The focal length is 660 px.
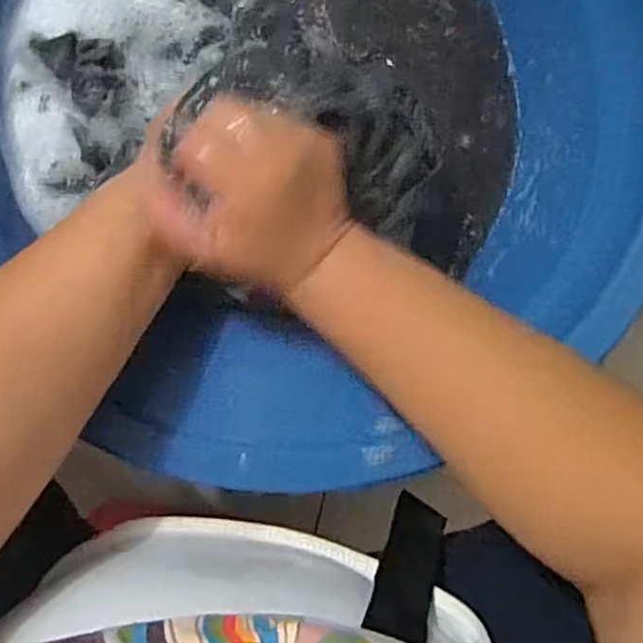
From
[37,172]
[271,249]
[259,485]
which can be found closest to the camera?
[271,249]

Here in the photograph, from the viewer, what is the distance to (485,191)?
1.661 ft

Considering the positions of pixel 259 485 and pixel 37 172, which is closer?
pixel 259 485

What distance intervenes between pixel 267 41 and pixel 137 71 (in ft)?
0.396

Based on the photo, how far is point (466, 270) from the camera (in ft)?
1.637

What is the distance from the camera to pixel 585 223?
1.431 feet

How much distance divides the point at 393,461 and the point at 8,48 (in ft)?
1.201

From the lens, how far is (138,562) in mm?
327

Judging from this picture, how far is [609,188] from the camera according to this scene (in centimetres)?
42.6

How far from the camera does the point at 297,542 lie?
37.2 centimetres

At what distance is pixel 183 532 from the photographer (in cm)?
35.9

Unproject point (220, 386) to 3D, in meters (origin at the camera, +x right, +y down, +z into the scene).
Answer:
(-0.057, 0.033, 0.374)

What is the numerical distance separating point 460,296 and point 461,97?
0.229m

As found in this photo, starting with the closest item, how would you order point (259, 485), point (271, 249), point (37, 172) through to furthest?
point (271, 249), point (259, 485), point (37, 172)

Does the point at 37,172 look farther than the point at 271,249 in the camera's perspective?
Yes

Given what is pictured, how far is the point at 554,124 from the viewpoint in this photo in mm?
476

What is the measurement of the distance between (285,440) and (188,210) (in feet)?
0.469

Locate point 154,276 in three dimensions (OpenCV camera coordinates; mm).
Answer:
(-83, -24, 323)

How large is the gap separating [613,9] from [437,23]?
0.126 metres

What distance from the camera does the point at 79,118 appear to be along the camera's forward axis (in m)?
0.431

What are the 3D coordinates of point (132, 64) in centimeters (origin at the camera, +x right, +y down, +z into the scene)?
(-13.6, -18.5, 44.0)

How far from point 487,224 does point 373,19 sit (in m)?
0.180
